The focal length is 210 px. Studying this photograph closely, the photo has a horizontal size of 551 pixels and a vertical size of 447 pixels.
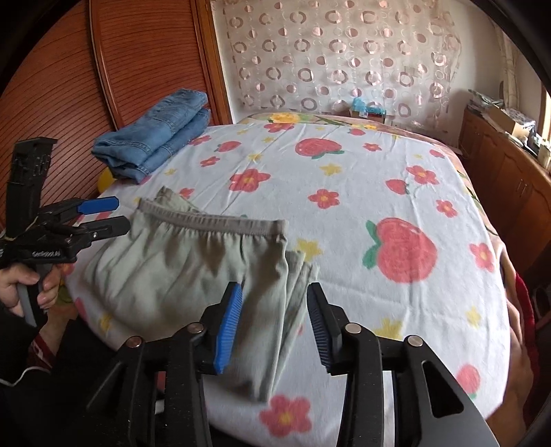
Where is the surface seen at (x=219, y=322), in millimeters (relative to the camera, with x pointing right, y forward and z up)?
(-23, 82, -35)

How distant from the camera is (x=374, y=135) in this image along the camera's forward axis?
377mm

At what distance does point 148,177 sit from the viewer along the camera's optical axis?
14.72 inches

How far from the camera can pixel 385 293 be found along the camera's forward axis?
6.50 inches

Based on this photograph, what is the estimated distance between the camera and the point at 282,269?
15.9cm

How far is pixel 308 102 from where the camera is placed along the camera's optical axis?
178.9cm

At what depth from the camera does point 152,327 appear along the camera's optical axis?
0.472 feet

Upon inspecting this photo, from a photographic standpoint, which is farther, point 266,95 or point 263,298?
point 266,95

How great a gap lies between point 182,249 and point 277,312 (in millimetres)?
107

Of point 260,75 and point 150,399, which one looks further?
point 260,75

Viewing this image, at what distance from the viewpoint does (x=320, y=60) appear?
1432 mm

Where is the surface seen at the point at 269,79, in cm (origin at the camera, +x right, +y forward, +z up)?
(-6.2, 172.5, 152.3)

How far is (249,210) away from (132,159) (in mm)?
290

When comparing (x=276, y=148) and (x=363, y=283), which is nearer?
(x=363, y=283)

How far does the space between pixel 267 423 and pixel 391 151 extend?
0.41 metres

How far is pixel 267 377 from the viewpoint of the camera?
0.12 metres

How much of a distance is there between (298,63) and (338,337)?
85.51 inches

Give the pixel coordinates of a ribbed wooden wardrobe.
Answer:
[69, 68]
